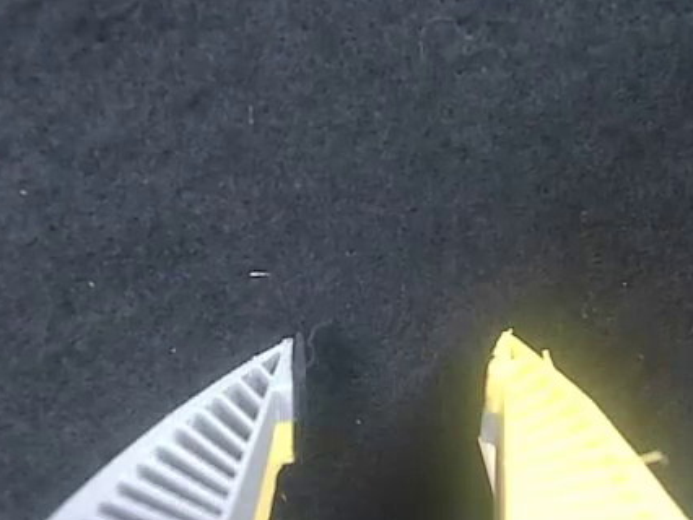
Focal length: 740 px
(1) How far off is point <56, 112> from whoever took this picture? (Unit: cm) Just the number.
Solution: 12.0
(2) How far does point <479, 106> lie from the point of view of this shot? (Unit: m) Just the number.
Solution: 0.128
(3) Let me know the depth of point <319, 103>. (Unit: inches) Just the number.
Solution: 4.9
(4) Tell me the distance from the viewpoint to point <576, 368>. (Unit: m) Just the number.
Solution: 0.136
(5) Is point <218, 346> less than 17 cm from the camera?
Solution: Yes
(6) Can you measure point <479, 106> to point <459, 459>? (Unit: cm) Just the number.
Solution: 6.4
